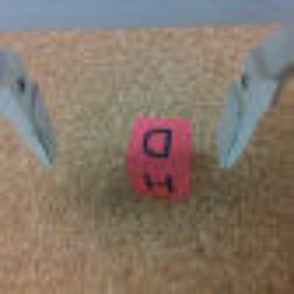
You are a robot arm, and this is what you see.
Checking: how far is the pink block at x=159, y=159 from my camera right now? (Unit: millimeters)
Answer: 207 millimeters
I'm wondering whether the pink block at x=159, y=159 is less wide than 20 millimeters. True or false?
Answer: false
